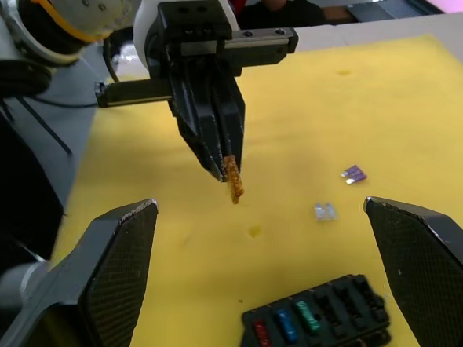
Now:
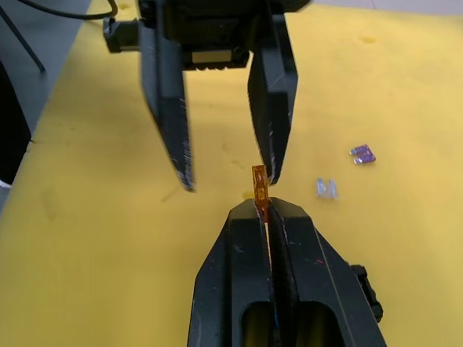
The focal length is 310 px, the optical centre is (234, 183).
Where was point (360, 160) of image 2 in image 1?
[352, 180]
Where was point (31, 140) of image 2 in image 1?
[64, 214]
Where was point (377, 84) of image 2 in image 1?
[358, 110]
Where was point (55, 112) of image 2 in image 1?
[82, 186]
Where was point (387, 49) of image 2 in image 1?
[363, 78]
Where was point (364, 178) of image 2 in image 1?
[359, 195]
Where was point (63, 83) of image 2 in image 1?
[86, 161]
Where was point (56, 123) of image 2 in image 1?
[83, 195]
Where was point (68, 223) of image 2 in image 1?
hidden
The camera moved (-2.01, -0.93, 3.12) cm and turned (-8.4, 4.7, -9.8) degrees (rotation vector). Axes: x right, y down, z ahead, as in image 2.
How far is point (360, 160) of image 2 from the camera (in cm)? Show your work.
Same point in image 1: (352, 180)
Lens distortion: small
Without the rotation = (352, 180) rotated by (8.4, -4.7, 9.8) degrees = (327, 153)
Shift in x = 327 - 360 = -33 px
Pixels from centre = 327 - 234 = 93 px
Depth = (focal length · move right - pixels from centre · move ahead) / shift = (310 · (-2.01) - 93 · 3.12) / (-33) = (-623.1 - 290.16) / (-33) = -913.26 / (-33) = 27.7 cm
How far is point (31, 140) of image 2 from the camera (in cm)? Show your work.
Same point in image 1: (64, 214)
Lens distortion: small
Without the rotation = (64, 214) rotated by (8.4, -4.7, 9.8) degrees = (30, 136)
Shift in y = 136 - 140 = -4 px, too small to triangulate
Depth ≈ 25.6 cm
